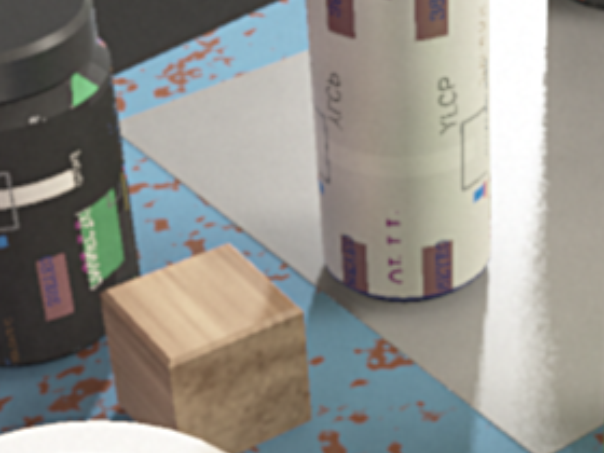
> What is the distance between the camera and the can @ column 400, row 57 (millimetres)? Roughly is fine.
Approximately 461 mm.
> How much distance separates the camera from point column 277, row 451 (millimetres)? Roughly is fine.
Approximately 459 mm.
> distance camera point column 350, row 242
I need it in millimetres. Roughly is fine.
Approximately 503 mm.
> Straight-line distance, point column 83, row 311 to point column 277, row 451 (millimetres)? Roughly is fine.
Approximately 73 mm.
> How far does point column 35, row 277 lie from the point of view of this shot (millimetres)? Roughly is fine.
Approximately 476 mm.
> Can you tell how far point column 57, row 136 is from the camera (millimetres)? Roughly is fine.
Approximately 458 mm.
